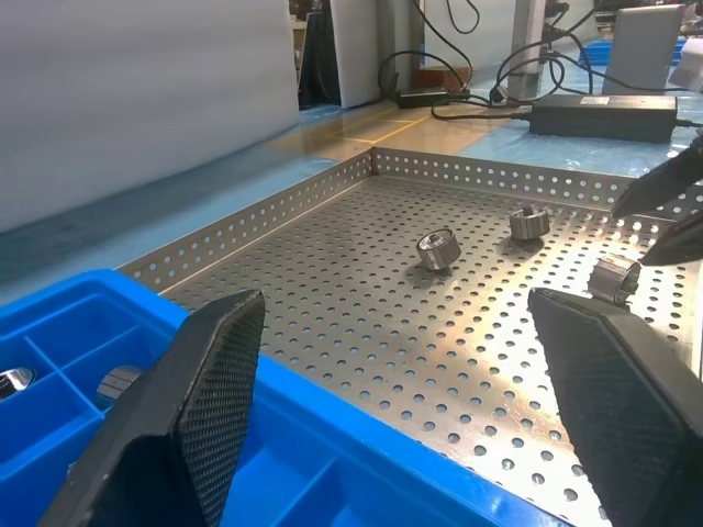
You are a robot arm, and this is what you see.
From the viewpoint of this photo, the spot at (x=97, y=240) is 50.6 centimeters away.
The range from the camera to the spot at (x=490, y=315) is 32.4 centimeters.
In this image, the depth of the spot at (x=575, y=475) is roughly 20.8 centimeters.
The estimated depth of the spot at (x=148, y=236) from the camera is 50.5 centimeters.
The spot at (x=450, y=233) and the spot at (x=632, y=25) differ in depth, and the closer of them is the spot at (x=450, y=233).
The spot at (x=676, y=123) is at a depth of 66.1 centimeters.
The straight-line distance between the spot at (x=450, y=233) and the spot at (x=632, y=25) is 80.7 centimeters.
